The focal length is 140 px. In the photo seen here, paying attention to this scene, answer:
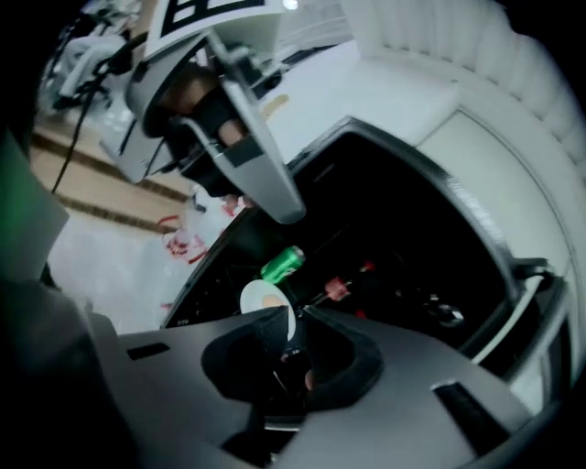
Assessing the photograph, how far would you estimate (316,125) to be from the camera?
0.899m

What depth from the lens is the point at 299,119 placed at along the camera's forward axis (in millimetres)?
994

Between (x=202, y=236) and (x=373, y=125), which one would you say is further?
(x=202, y=236)

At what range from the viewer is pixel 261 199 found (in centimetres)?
9.0

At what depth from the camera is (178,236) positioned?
1.281 feet

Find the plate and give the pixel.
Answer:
[261,298]

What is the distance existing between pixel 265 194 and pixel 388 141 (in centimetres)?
18.8

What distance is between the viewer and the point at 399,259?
11.03 inches

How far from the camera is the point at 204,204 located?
1.366 m

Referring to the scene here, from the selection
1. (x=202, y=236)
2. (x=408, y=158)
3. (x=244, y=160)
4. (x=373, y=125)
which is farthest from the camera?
(x=202, y=236)

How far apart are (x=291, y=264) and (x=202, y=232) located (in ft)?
2.694

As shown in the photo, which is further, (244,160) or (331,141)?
(331,141)

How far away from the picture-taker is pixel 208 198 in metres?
1.339

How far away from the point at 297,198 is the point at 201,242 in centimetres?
96.7

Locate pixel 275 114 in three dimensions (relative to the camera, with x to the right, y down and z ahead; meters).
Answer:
(-0.225, -1.318, 1.189)

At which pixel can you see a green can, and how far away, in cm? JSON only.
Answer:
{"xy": [281, 264], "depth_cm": 34.4}

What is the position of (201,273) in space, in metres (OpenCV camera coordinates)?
(-0.205, 0.079, 0.263)

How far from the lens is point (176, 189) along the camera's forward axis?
0.991 meters

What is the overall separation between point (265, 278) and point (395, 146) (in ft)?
1.248
